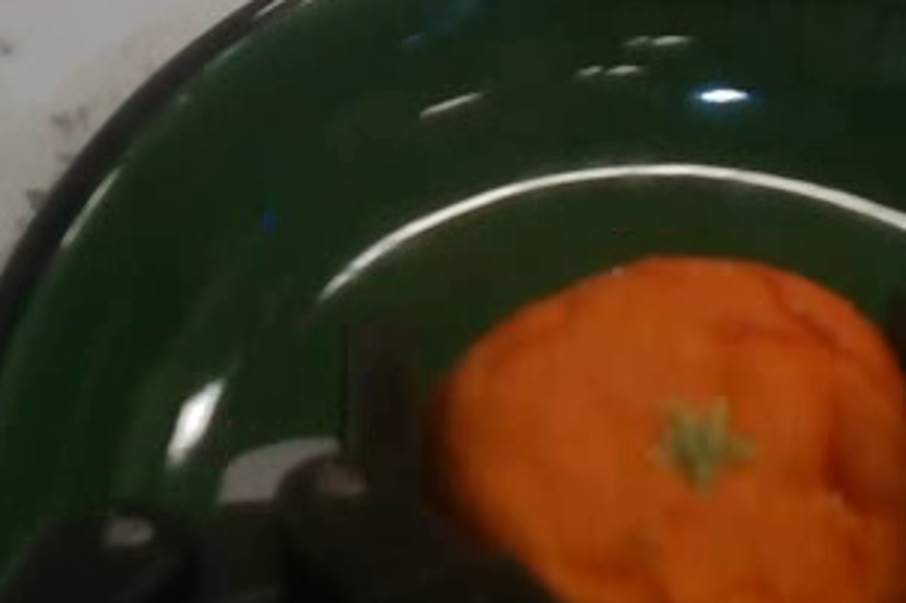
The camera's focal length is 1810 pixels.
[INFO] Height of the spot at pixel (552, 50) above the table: 1.7 centimetres
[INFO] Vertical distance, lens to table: 22.7 centimetres
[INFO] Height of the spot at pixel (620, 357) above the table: 8.6 centimetres
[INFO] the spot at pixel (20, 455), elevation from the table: 2.6 centimetres
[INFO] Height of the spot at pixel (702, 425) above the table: 8.9 centimetres
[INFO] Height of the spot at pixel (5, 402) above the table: 2.9 centimetres
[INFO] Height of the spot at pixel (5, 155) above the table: 0.0 centimetres
